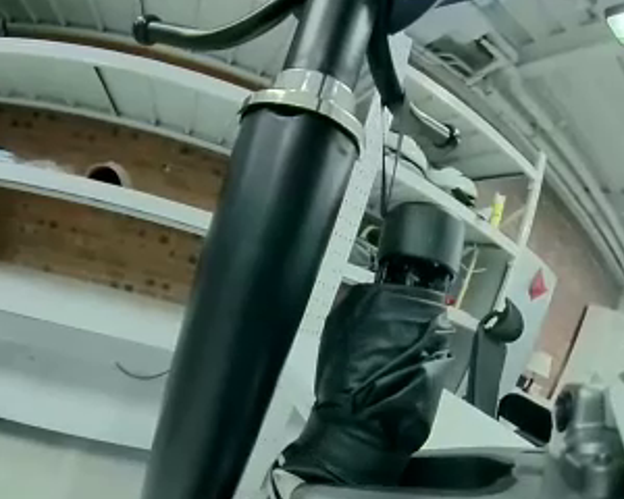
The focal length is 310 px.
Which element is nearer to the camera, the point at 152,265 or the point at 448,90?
the point at 152,265

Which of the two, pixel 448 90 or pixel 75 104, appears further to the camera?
pixel 448 90

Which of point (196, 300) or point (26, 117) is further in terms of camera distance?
point (26, 117)

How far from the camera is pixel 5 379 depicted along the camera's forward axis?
0.830 metres

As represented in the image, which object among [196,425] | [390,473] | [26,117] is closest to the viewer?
[196,425]

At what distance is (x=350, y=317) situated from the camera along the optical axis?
156mm

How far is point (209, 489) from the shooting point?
3.99 inches

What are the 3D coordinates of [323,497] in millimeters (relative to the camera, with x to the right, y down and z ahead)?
(9, 95, 99)

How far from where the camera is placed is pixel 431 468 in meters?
0.146

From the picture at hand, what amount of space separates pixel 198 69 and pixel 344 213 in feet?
3.583

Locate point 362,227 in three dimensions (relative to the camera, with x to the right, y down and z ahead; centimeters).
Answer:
(29.0, -12.8, 189.1)

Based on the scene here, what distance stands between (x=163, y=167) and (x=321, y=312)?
1.063 meters

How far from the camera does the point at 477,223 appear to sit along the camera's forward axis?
4.627 ft

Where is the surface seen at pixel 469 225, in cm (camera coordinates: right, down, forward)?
(70.5, -13.1, 145.2)

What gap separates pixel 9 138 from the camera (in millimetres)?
1187

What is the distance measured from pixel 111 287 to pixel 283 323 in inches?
62.77

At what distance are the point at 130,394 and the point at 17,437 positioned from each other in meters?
0.543

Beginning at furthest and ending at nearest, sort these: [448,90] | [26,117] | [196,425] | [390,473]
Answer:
1. [448,90]
2. [26,117]
3. [390,473]
4. [196,425]

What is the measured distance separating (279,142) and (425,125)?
0.446 feet

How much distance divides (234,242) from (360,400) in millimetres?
87

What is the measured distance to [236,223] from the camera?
0.374 ft

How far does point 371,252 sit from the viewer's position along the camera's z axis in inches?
56.37

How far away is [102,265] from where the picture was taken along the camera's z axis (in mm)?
1367
